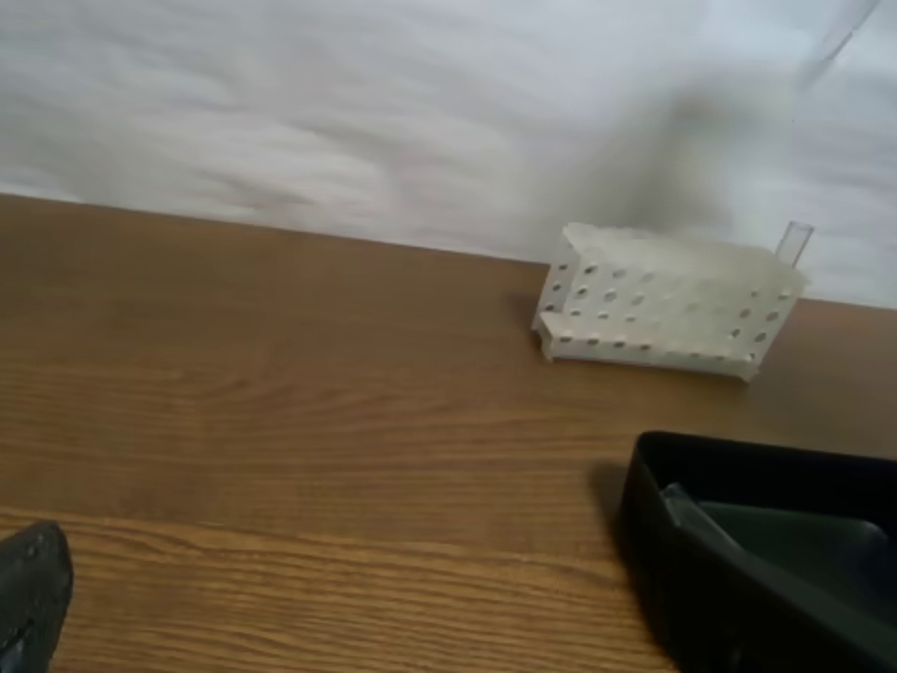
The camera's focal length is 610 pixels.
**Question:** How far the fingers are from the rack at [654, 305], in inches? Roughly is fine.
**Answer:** 17 in

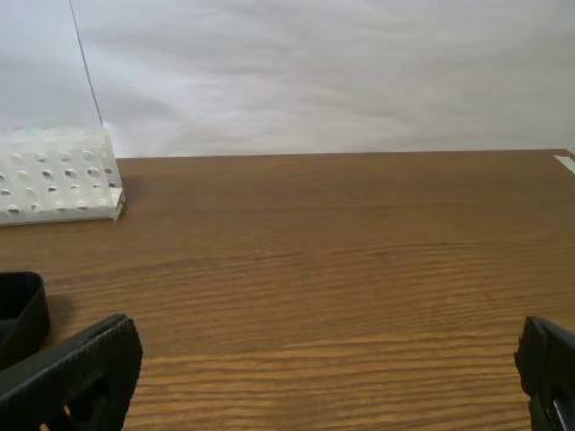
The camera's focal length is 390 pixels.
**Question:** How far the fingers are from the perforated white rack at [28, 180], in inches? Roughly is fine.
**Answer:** 18 in

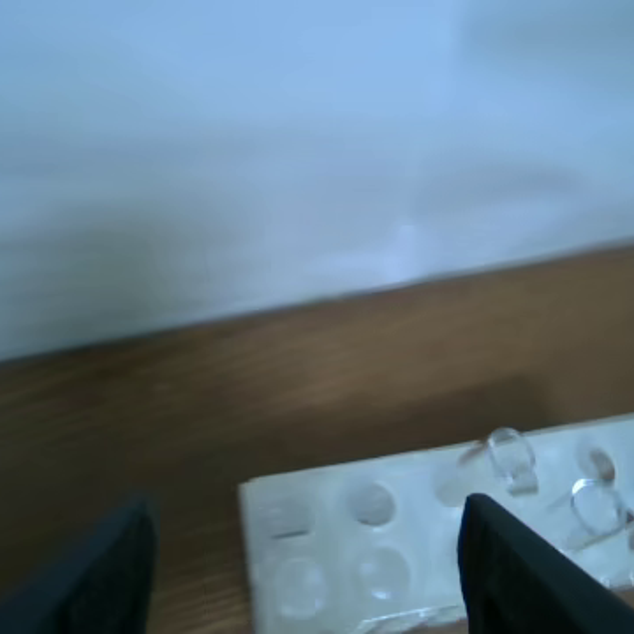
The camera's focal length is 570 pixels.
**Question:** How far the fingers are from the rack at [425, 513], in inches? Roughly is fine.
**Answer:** 5 in

